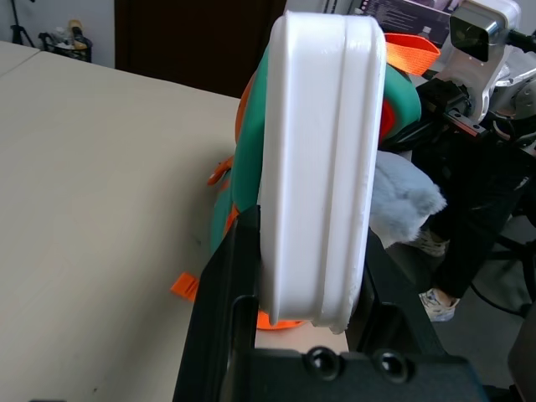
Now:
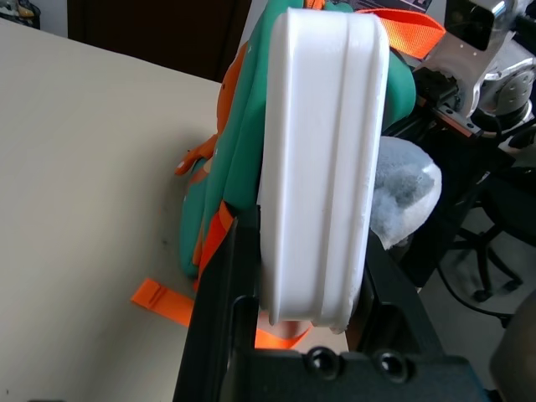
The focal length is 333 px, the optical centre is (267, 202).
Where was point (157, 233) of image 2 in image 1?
[191, 234]
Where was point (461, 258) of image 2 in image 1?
[506, 269]
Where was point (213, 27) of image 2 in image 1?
[244, 48]
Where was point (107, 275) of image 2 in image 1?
[150, 269]
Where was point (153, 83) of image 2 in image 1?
[189, 103]
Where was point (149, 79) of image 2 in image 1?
[185, 100]
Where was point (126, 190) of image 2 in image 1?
[166, 198]
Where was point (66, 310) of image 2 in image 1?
[117, 296]
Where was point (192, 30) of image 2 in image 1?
[224, 52]
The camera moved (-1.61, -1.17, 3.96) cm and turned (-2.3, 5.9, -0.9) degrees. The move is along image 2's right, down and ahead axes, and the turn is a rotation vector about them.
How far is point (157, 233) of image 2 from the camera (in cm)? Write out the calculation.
Match in image 1: (191, 234)
Lens distortion: small
With the camera's turn undone = (191, 234) rotated by (2.3, -5.9, 0.9) degrees = (154, 220)
Disparity in y = 220 - 233 = -13 px
Pixels from centre = 220 - 202 = 18 px
Depth = (focal length * move down - pixels from centre * move ahead) / disparity = (333 * (-1.17) - 18 * 3.96) / (-13) = (-389.61 - 71.28) / (-13) = -460.89 / (-13) = 35.5 cm
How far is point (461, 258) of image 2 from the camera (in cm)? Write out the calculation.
Match in image 1: (506, 269)
Lens distortion: small
With the camera's turn undone = (506, 269) rotated by (2.3, -5.9, 0.9) degrees = (455, 255)
Disparity in x = 455 - 461 = -6 px, too small to triangulate
Estimated depth ≈ 188.8 cm
